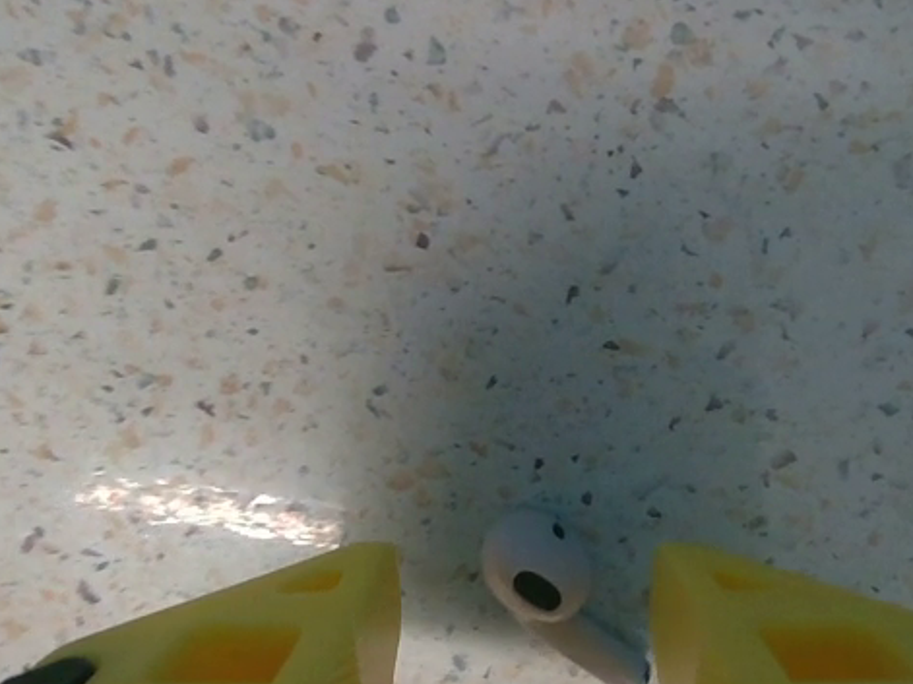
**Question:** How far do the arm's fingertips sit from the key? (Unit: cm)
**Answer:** Can't see any key.

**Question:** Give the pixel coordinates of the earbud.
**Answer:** (534, 562)

